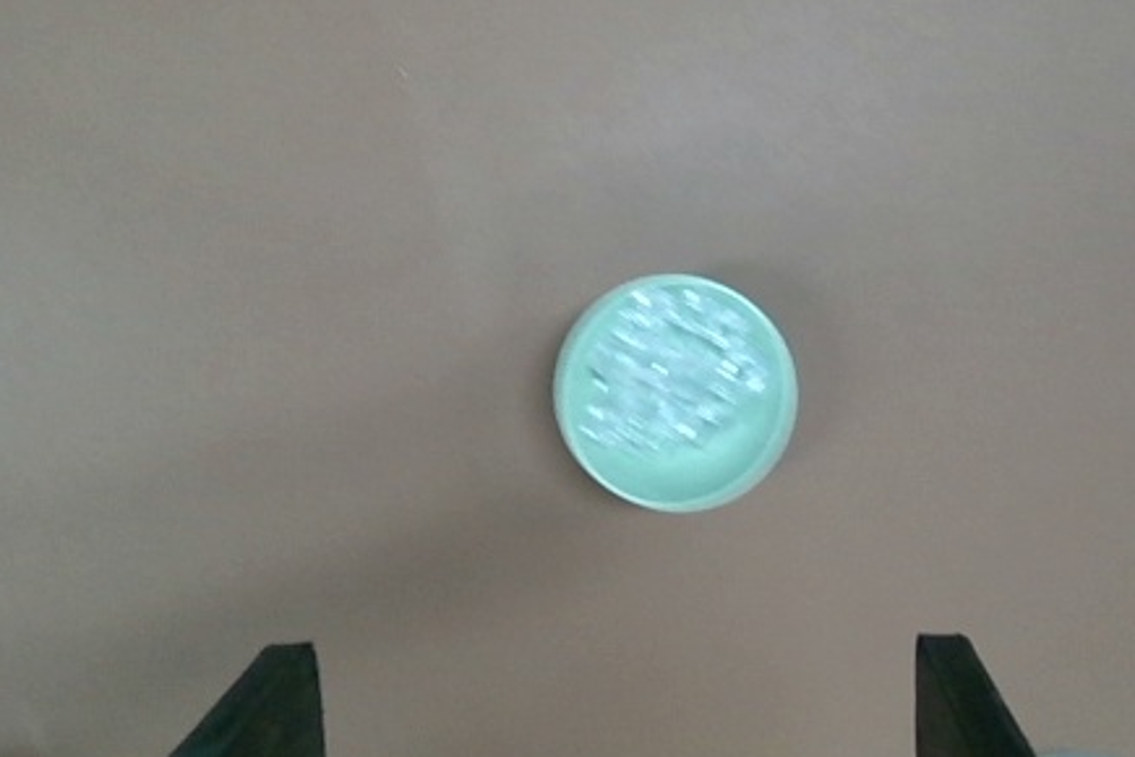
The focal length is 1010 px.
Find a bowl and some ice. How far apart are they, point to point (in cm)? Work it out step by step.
Bowl: pixel (755, 452), depth ≈ 59.3 cm
Ice: pixel (677, 377), depth ≈ 60.5 cm
Gap in the image plane ≈ 6.3 cm
Depth gap = 60.5 − 59.3 = 1.2 cm
Distance = √(gap in the image plane² + depth gap²) = √(6.3² + 1.2²) = 6.4 cm
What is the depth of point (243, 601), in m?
0.61
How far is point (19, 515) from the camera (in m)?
0.60
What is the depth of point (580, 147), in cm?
61.5
